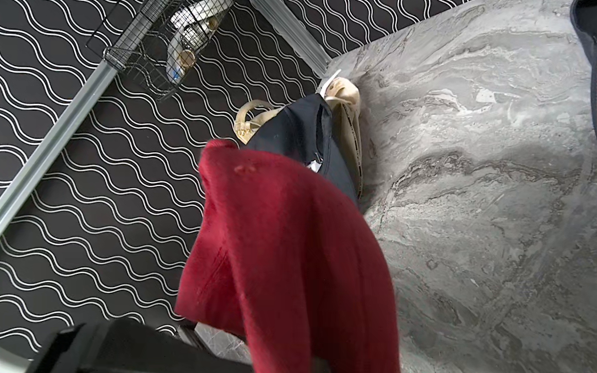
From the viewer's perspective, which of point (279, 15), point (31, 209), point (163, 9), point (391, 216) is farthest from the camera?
point (279, 15)

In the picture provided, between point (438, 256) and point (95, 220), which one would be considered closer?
point (438, 256)

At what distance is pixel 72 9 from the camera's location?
63.4 centimetres

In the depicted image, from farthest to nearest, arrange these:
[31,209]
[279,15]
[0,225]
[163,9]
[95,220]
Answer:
1. [279,15]
2. [163,9]
3. [95,220]
4. [31,209]
5. [0,225]

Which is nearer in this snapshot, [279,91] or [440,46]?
[440,46]

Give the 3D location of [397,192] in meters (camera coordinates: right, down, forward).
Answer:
(0.145, 0.007, 0.486)

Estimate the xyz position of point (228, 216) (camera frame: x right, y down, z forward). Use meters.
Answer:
(-0.019, 0.008, 0.091)

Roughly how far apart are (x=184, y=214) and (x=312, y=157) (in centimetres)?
35.7

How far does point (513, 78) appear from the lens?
43.7 centimetres

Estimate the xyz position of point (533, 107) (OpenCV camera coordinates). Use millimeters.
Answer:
(283, -89, 396)

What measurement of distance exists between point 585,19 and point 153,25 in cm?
70.7

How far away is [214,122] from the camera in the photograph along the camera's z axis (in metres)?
0.799

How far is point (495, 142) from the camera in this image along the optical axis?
1.339 feet

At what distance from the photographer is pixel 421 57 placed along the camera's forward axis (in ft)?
2.002

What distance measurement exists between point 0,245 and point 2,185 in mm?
94

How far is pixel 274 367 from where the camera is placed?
0.237 feet

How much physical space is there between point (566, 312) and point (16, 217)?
78.4 cm

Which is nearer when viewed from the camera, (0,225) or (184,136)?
(0,225)

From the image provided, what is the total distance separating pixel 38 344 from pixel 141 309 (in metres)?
0.171

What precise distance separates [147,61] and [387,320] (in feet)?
2.450

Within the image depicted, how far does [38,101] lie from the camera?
0.607 metres

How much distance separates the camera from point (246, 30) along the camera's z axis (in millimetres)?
845

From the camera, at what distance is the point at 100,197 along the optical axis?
667 millimetres
